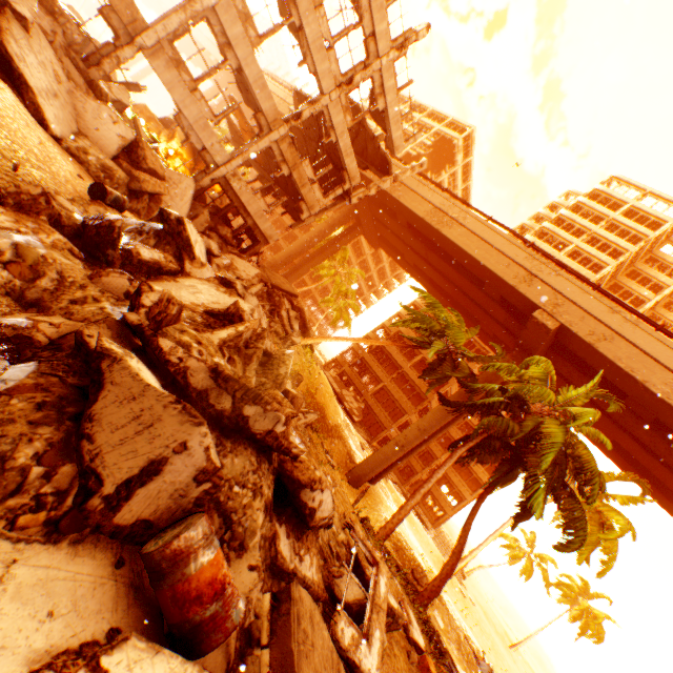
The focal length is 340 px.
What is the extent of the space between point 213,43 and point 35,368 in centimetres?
7840

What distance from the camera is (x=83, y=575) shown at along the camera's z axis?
2600 mm

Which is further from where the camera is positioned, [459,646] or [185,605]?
[459,646]

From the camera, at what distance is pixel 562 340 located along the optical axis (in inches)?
897

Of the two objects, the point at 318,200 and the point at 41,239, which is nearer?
the point at 41,239

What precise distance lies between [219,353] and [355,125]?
71.7 ft

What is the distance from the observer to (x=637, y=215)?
42250 millimetres

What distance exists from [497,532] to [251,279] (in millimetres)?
23919

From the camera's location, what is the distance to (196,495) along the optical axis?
3219 millimetres

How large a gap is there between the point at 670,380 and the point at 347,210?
101 ft

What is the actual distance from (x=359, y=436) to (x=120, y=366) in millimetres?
32430

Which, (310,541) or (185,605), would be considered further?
(310,541)

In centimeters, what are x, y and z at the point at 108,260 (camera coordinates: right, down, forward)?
(-441, -148, 652)

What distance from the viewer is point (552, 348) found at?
24.6m

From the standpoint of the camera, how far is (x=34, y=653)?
2053mm

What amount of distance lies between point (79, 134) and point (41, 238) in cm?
723

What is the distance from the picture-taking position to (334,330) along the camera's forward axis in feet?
242

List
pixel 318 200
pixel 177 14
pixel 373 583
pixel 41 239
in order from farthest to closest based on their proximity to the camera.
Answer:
pixel 318 200 → pixel 177 14 → pixel 373 583 → pixel 41 239

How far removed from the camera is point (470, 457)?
18438 millimetres

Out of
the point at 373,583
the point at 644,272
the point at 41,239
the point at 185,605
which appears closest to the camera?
the point at 185,605

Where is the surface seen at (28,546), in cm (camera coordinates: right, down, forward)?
(-229, 156, 251)

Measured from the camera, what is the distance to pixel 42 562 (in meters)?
2.48

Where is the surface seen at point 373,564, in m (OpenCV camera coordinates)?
(0.76, 4.64, 6.86)
